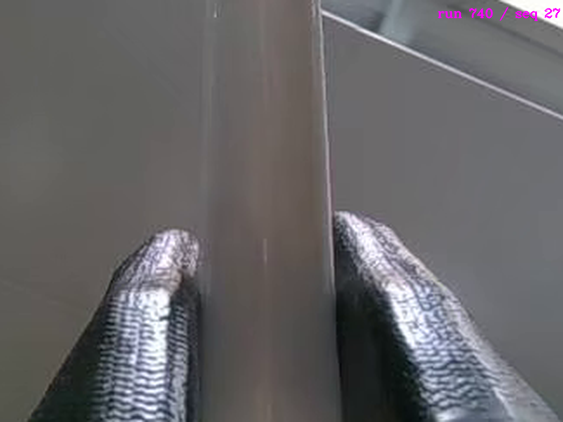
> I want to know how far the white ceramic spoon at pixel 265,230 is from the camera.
91 mm
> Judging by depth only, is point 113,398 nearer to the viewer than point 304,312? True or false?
true
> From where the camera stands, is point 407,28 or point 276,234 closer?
point 276,234
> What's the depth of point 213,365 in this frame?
85 mm
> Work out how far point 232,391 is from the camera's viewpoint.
84 mm
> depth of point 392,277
84 mm
